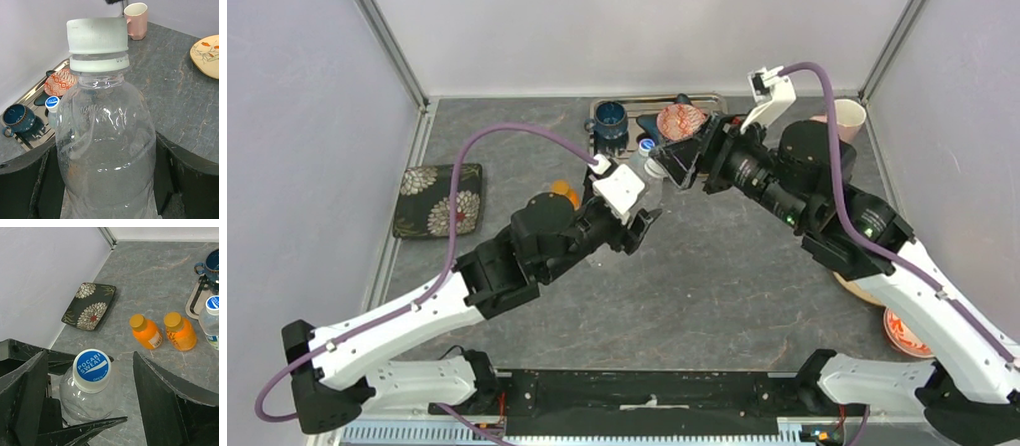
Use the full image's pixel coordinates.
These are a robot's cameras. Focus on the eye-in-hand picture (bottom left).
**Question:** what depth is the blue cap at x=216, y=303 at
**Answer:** 0.353 m

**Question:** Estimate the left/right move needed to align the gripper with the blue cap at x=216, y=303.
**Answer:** right 0.210 m

